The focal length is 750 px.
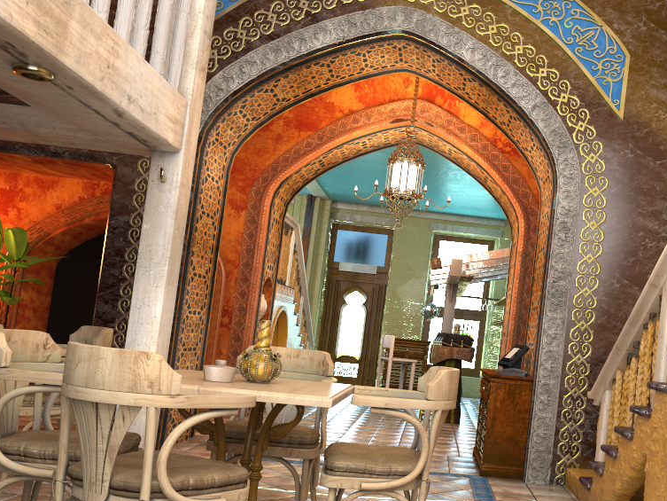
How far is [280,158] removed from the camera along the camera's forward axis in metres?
11.2

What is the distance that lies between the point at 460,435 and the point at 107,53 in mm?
7592

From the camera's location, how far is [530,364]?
7.75 m

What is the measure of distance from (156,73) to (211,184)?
3320 millimetres

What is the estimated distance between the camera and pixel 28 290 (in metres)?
11.6

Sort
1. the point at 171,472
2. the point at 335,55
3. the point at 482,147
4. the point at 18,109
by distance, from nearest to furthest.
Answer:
the point at 171,472
the point at 18,109
the point at 335,55
the point at 482,147

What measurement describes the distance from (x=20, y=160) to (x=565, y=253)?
5.61 metres

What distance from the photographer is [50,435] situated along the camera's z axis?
4.09 metres

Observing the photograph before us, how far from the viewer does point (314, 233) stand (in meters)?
18.4

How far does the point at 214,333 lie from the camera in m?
11.0

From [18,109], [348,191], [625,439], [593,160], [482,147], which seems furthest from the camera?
[348,191]

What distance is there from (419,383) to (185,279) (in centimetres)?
405

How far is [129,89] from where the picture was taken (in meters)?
4.85

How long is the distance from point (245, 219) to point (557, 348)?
5.41 m

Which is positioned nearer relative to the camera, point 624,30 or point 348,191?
point 624,30

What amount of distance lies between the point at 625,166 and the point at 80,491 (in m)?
6.00

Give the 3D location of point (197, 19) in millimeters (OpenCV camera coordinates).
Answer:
(-955, -1639, 5878)

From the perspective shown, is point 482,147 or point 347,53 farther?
point 482,147

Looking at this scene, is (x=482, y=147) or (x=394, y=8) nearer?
(x=394, y=8)

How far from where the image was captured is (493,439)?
736 centimetres

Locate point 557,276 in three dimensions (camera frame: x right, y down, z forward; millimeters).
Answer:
(2222, 245, 7290)

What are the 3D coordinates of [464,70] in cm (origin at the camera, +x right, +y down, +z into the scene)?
(133, -188, 791)

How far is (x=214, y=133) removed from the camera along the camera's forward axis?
8285 millimetres
